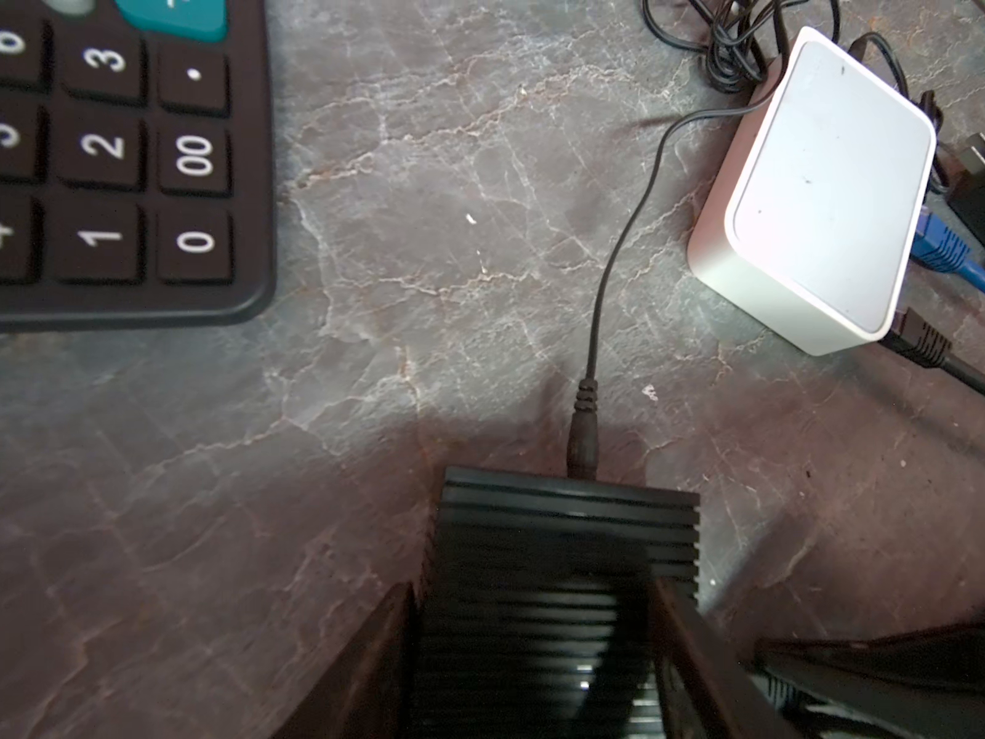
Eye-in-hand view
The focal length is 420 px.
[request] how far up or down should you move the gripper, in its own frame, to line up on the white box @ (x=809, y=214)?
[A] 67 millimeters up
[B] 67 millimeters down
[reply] [A]
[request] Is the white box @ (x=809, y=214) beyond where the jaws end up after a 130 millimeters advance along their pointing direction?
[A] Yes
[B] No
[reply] [B]
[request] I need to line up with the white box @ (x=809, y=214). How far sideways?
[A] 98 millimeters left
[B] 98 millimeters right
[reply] [B]
